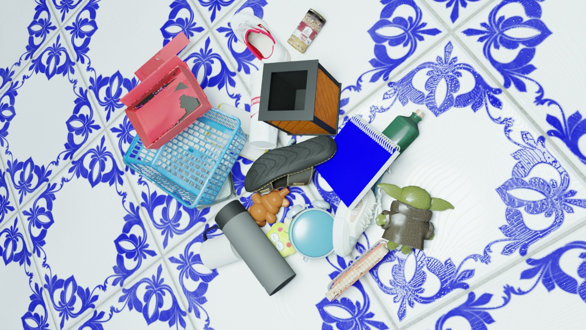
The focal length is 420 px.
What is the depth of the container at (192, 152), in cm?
117.0
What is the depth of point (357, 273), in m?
0.957
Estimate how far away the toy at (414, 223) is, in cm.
93.6
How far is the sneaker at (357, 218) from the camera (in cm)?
97.1
